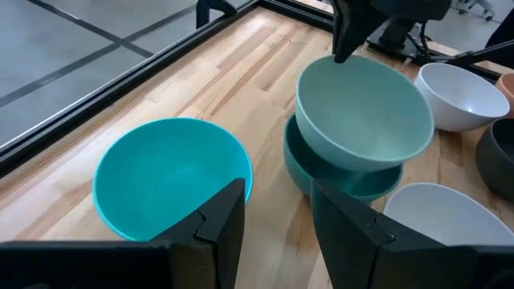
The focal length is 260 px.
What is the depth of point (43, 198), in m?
0.29
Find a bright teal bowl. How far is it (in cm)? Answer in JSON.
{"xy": [170, 176], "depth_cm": 31.3}
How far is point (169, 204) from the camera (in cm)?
29.8
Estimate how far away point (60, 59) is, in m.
1.78
